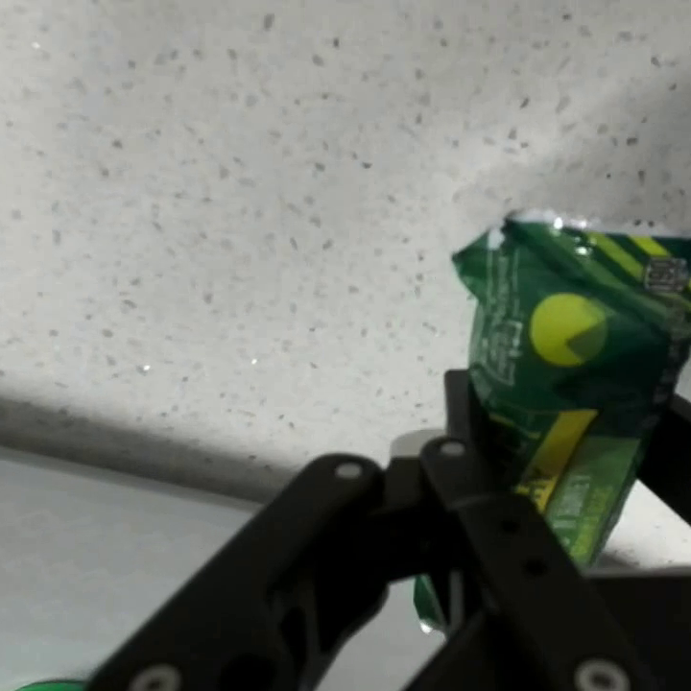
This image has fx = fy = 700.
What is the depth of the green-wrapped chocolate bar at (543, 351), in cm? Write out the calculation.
Actual size ≈ 4.1 cm
Opposite edges: (475, 320), (663, 407)
Size in pixels = √((663 − 475)² + (407 − 320)²) = 207 px
Distance from the camera = focal length × actual size ÷ size in pixels = 700 × 4.1 ÷ 207 = 13.9 cm
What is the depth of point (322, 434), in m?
0.225
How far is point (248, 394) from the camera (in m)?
0.214
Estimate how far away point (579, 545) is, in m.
0.159
